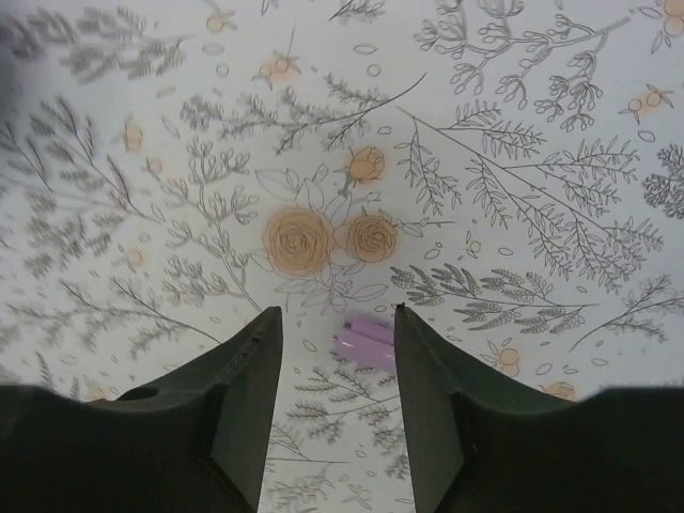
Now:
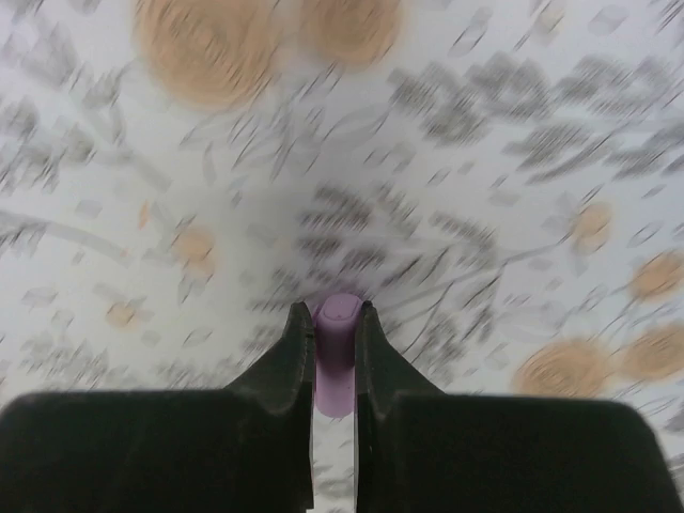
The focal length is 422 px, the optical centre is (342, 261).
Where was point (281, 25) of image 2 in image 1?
[336, 239]
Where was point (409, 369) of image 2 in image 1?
on the gripper
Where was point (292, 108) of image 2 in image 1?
[337, 278]
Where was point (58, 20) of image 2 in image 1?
[226, 229]
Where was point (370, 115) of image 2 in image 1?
[379, 286]
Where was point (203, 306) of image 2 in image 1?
hidden
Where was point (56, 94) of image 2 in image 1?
[215, 261]
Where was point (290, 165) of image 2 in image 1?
[333, 307]
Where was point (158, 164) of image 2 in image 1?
[260, 300]
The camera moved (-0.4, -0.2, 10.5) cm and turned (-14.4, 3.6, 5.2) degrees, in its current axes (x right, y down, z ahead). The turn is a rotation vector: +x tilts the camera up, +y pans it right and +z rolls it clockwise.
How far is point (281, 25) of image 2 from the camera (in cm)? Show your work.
Match in image 1: (336, 239)
Lens distortion: small
With the camera's turn undone = (336, 239) rotated by (14.4, -3.6, -5.2) degrees = (301, 131)
Shift in y = 131 − 25 = 106 px
Pixels from centre = 131 − 261 = -130 px
Depth = (focal length × move down − pixels from centre × move ahead) / shift = (422 × (-0.2) − (-130) × 10.5) / 106 = (-84.4 − (-1365)) / 106 = 1280.6 / 106 = 12.1 cm
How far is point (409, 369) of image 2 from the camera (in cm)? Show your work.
Match in image 1: it moves with the camera, so can't triangulate
Depth by eye ≈ 8.9 cm
